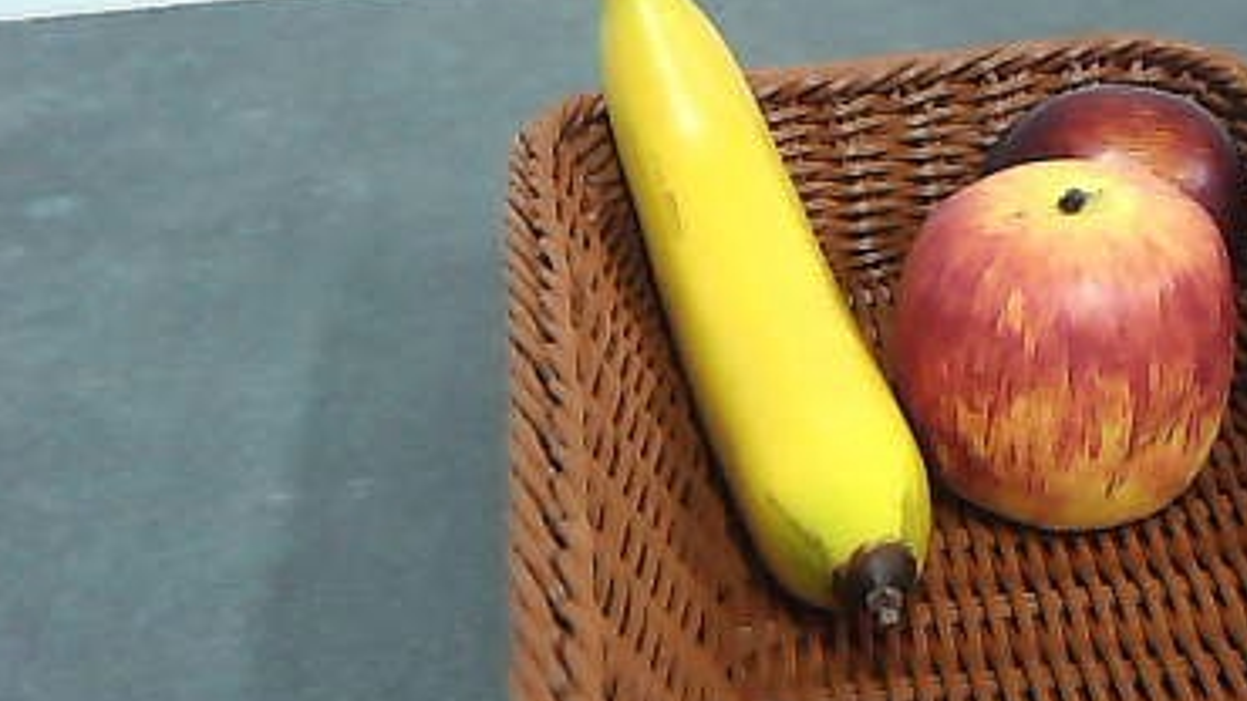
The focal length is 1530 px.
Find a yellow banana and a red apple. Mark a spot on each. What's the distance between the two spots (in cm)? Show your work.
Yellow banana: pixel (810, 439), depth ≈ 28.6 cm
Red apple: pixel (1066, 298), depth ≈ 29.1 cm
Gap in the image plane ≈ 5.6 cm
Depth gap = 29.1 - 28.6 = 0.5 cm
Straight-line distance = √(gap in the image plane² + depth gap²) = √(5.6² + 0.5²) = 5.6 cm
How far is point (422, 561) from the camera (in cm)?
33.9
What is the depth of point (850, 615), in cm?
27.7
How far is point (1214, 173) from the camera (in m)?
0.35
